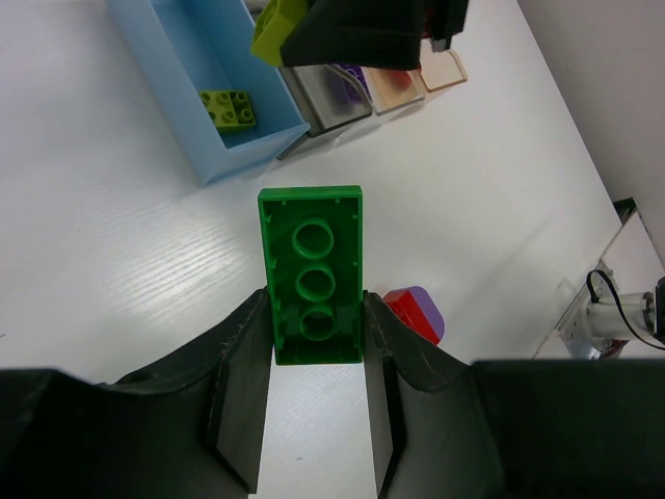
What's the depth of the spot at pixel <99, 251> in this frame? No need to be exact.
29 cm
Measure how far the spot at pixel <99, 251> and the spot at pixel <552, 185> are from each other. No need to be exact.
64 cm
Tell me how far it is between the spot at pixel <315, 206> and the spot at pixel <376, 279>. No need to be exact.
29 cm
the depth at the spot at pixel <315, 206>? No need to be exact.
13 cm
